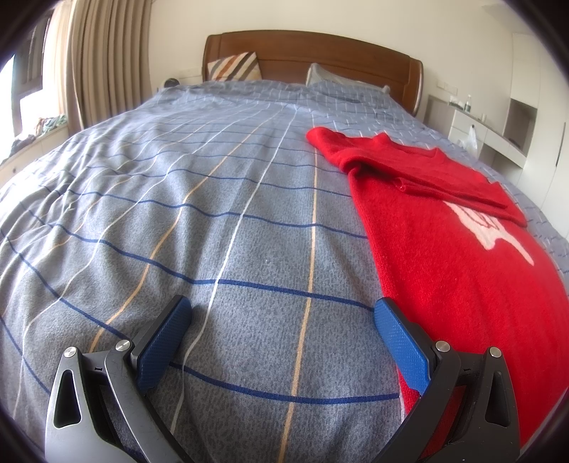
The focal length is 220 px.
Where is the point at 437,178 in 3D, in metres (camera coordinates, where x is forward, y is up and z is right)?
(0.223, 0.075, 0.201)

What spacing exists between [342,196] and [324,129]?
15.2cm

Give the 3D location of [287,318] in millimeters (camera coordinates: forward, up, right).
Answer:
(85, -33, 2)

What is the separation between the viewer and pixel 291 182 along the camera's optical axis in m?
0.18

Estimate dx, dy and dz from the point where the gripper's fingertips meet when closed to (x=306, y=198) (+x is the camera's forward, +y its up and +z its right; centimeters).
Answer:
(3.1, 6.3, 1.9)

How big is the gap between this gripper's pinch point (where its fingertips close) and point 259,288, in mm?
38

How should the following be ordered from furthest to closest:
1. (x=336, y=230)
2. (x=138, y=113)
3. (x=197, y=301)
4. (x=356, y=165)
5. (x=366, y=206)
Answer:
(x=138, y=113) → (x=356, y=165) → (x=366, y=206) → (x=336, y=230) → (x=197, y=301)

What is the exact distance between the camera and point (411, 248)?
12.2 cm

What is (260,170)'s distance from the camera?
197 millimetres

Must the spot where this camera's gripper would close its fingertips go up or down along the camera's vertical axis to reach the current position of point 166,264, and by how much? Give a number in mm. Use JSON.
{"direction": "up", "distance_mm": 21}

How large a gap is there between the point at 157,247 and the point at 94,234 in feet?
0.22

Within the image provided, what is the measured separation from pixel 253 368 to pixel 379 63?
6.177ft

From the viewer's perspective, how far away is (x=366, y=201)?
16.0 centimetres

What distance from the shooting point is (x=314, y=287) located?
99mm

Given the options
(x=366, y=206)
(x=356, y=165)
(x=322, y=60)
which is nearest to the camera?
(x=366, y=206)

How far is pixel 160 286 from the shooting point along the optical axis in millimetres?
89

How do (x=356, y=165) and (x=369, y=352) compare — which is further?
(x=356, y=165)

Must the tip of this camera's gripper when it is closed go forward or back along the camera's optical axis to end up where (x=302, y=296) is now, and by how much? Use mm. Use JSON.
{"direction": "back", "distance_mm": 36}

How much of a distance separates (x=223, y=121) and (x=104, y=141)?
24.2 centimetres

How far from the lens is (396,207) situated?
158 mm

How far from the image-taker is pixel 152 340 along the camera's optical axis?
0.202 feet

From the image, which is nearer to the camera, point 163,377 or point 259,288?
point 163,377

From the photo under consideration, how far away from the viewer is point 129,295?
0.08 meters

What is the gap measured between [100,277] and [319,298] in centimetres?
11.4

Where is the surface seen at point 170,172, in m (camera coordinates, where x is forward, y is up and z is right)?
(0.182, 0.060, -0.105)

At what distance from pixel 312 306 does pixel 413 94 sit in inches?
75.45

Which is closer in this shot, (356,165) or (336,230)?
(336,230)
